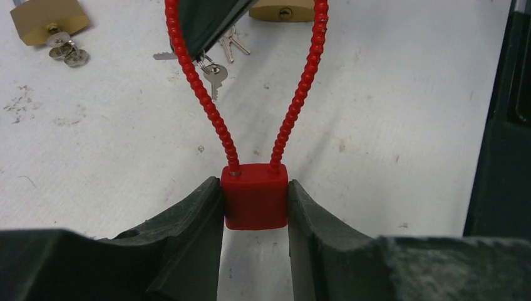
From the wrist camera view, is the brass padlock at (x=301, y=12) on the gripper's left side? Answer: no
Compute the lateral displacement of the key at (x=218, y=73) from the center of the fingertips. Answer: left 2.3 centimetres
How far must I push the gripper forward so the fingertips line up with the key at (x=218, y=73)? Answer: 5.8 centimetres
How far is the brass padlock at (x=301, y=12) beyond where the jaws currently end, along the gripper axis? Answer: 18.3 centimetres
